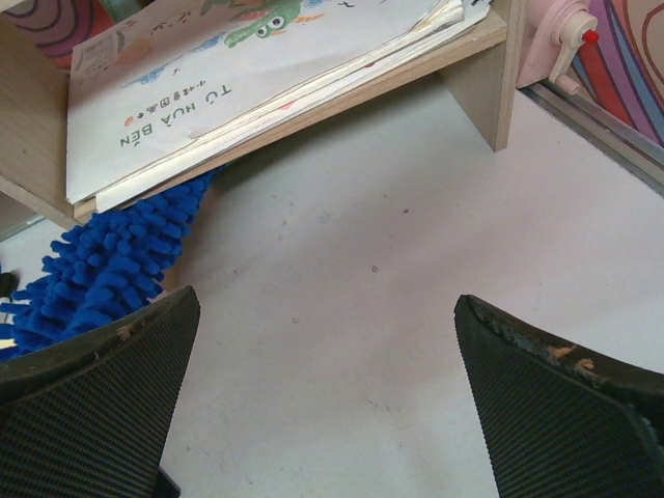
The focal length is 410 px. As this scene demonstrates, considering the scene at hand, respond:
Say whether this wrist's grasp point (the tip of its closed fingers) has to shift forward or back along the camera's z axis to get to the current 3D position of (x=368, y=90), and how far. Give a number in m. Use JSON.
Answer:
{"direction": "forward", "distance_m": 0.115}

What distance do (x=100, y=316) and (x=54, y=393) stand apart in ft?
0.57

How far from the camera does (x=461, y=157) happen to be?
0.37 metres

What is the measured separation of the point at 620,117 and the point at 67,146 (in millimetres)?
485

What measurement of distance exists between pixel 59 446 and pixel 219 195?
36.5 cm

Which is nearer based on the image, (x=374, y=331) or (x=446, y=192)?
(x=374, y=331)

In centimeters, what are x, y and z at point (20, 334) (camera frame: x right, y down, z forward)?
(-17.6, 4.6, 23.0)

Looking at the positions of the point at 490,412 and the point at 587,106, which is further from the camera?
the point at 587,106

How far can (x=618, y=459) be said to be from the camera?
6.7cm

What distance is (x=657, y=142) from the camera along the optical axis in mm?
375

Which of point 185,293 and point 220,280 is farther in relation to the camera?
point 220,280

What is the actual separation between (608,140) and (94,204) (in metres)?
0.41

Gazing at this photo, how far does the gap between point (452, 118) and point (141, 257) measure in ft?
0.98

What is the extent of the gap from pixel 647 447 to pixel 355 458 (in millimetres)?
247

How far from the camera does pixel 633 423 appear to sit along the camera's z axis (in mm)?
63

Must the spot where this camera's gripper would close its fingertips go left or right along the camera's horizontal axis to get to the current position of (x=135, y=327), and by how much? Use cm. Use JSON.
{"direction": "left", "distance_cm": 4.8}

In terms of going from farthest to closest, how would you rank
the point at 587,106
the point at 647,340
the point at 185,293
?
the point at 587,106 → the point at 647,340 → the point at 185,293

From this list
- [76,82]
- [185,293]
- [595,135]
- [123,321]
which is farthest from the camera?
[595,135]

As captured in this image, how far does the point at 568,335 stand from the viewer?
280 mm

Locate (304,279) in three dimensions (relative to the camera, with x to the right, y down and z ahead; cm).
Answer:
(-2.3, 2.2, 35.1)

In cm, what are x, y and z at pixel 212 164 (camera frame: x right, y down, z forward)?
(-8.0, -6.0, 27.5)

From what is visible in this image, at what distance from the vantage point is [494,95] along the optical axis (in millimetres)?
316

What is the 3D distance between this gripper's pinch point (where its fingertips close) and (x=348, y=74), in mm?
169

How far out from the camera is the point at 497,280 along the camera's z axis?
30.9 cm

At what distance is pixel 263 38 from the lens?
282 mm

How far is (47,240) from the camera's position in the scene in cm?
45.8

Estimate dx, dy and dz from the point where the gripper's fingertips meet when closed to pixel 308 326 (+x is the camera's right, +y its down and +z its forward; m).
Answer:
(-0.016, 0.041, 0.182)
